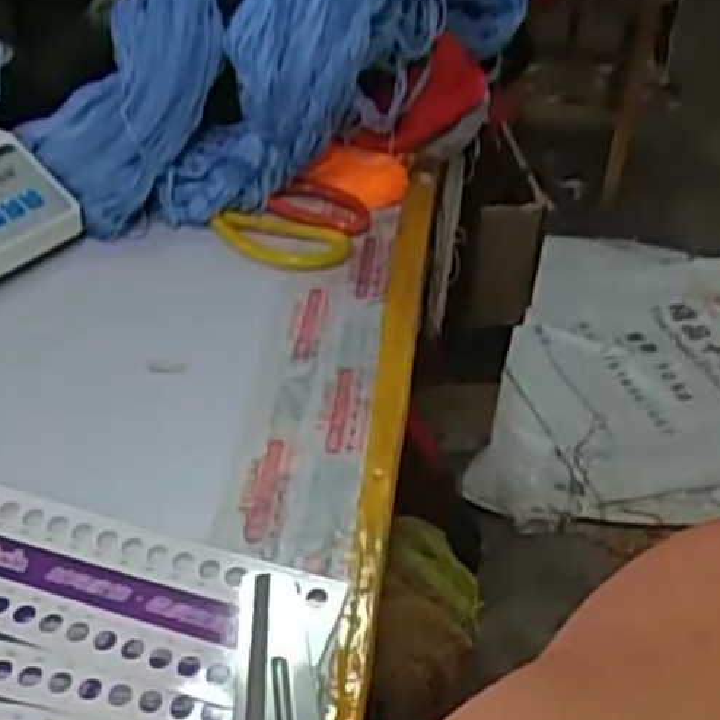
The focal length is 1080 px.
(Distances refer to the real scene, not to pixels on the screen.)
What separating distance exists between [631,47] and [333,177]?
152.0 centimetres

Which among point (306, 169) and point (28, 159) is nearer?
point (28, 159)

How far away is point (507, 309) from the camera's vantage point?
1.36m

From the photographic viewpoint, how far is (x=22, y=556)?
0.50m

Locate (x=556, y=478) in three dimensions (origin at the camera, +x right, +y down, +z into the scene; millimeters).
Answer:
(262, 161, 1463)

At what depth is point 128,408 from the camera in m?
0.63

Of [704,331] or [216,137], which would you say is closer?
[216,137]

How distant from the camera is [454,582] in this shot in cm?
93.6

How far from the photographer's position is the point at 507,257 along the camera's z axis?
1.33m

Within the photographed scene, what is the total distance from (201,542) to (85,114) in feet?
1.16

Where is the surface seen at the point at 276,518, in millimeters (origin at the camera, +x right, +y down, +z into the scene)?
(-42, 80, 538)

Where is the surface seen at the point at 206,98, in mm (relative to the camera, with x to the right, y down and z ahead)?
(-108, -181, 765)

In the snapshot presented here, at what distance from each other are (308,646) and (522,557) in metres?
0.92

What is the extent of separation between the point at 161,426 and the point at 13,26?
0.36m

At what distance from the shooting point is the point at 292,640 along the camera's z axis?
1.556 feet

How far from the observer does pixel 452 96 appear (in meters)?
0.84

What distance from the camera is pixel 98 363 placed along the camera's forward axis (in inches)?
25.13

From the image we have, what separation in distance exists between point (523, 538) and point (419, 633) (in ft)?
1.68

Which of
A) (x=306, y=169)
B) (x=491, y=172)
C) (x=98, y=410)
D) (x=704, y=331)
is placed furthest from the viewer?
(x=704, y=331)

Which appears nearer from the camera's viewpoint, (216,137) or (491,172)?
(216,137)

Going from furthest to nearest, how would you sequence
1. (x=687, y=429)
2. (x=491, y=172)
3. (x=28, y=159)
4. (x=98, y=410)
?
(x=687, y=429) > (x=491, y=172) > (x=28, y=159) > (x=98, y=410)

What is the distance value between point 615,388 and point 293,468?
1.14 metres

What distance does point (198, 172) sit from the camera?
2.507 ft
